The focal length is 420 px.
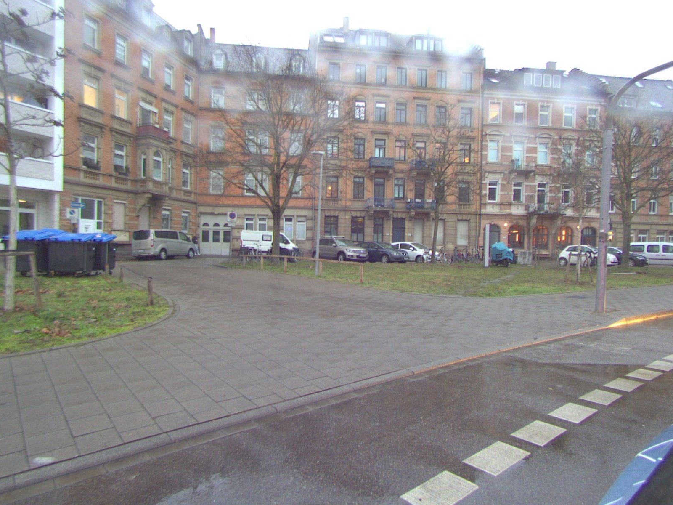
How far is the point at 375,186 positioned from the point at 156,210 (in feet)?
71.6

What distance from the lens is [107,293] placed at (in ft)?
32.9

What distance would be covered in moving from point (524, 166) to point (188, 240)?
105 ft

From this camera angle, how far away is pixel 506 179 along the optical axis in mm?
40884

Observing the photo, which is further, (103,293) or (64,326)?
(103,293)

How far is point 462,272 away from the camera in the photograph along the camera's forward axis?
2019cm

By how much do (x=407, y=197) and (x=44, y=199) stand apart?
2827cm

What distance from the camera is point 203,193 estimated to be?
119 ft

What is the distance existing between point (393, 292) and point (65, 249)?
422 inches

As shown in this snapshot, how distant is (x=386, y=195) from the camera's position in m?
39.0

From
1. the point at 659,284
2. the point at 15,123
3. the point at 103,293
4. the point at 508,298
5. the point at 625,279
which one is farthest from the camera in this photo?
the point at 625,279

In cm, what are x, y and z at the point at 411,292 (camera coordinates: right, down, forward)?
(203, 106, 1154)

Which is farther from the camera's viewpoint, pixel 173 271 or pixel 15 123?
pixel 173 271

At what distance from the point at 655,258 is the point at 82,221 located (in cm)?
3897

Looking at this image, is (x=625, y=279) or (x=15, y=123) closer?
(x=15, y=123)

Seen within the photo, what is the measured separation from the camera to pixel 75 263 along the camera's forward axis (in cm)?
1342

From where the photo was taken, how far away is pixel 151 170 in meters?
29.3

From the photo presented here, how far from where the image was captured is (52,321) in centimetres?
658

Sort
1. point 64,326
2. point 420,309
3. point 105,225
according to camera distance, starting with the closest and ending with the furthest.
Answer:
1. point 64,326
2. point 420,309
3. point 105,225

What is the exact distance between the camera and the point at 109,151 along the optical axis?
27.1 metres

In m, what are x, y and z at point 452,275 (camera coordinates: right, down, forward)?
(5.03, 0.95, 18.48)

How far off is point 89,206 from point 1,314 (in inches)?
873

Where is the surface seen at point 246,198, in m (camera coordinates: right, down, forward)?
(-8.10, -4.69, 36.92)
